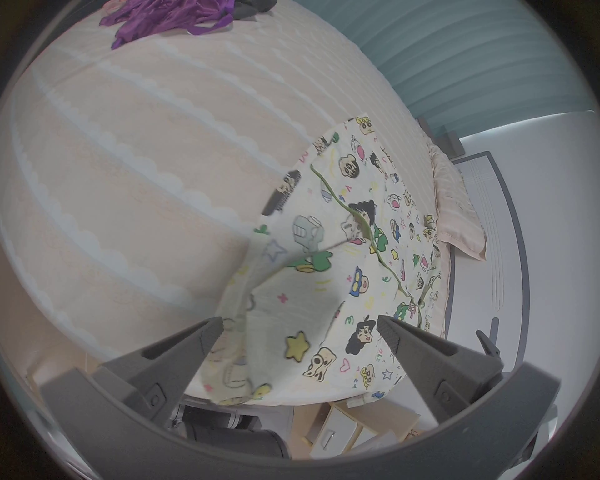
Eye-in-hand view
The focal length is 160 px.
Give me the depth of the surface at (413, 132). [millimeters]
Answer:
About 621 mm.
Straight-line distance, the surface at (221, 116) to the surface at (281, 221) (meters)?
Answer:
0.131 m or so.
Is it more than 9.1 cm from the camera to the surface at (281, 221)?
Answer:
Yep.
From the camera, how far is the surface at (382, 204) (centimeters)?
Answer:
It's 27.2 cm away.
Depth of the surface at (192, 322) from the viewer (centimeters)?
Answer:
Looks like 10.6 cm.
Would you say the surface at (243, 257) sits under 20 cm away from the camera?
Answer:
Yep.
